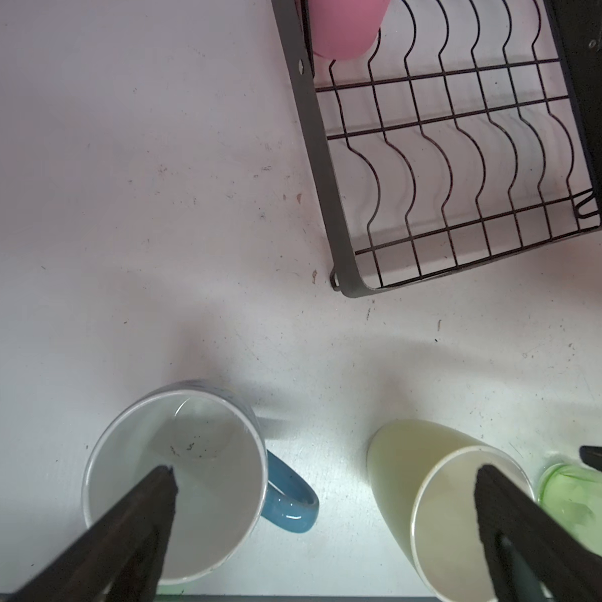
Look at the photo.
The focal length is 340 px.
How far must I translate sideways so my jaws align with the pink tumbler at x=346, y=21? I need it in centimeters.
Right 1.9 cm.
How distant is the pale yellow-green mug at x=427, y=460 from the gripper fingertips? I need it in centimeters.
12.8 cm.
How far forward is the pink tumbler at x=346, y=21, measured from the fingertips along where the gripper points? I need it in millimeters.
237 mm.
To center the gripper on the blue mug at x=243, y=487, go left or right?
Left.
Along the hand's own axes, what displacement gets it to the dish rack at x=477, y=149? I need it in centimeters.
Right 14.2 cm, up 6.3 cm, forward 26.4 cm.
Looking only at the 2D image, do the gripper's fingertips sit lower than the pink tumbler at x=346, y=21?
Yes.
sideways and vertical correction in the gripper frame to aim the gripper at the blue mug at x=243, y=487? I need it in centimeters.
Left 4.3 cm, down 8.1 cm.
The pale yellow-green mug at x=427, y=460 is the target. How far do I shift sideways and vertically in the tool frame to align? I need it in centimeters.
Right 6.2 cm, down 8.2 cm.
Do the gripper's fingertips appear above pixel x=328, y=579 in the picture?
Yes.
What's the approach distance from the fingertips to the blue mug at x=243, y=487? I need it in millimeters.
59 mm.
